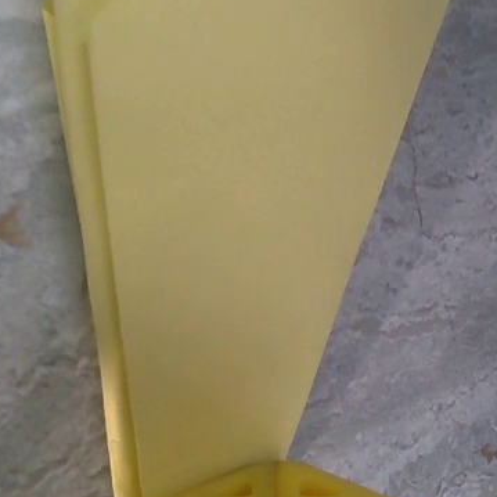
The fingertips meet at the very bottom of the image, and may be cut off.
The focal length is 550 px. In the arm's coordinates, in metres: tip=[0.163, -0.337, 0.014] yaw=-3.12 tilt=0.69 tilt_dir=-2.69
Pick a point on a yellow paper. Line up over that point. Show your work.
Yellow paper: at (254, 80)
Going straight down, the gripper lands at: (263, 487)
Offset right in the picture: about -0.006 m
Offset up in the picture: about 0.066 m
Picture right, in the arm's axes = (cos(yaw), sin(yaw)) = (cos(-3.12), sin(-3.12)) = (-1.000, -0.022)
Picture up, in the arm's axes = (-sin(yaw), cos(yaw)) = (0.022, -1.000)
Move = offset right * picture right + offset up * picture up = -0.006 * (-1.000, -0.022) + 0.066 * (0.022, -1.000) = (0.007, -0.066) m
Goal = tip + move = (0.163, -0.337) + (0.007, -0.066) = (0.170, -0.403) m
Length of the move = sqrt(0.007^2 + (-0.066)^2) = 0.066 m
Lined up before moving (within 0.02 m)? 0.066 >= 0.02, so no
